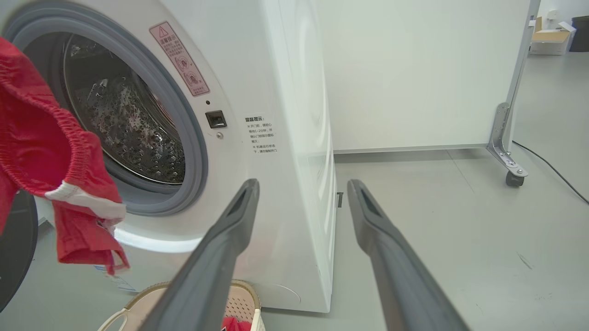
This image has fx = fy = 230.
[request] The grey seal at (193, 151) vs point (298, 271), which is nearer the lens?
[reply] grey seal at (193, 151)
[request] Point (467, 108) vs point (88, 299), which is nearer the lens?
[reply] point (88, 299)
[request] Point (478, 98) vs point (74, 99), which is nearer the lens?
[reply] point (74, 99)
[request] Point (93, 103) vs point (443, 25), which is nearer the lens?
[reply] point (93, 103)
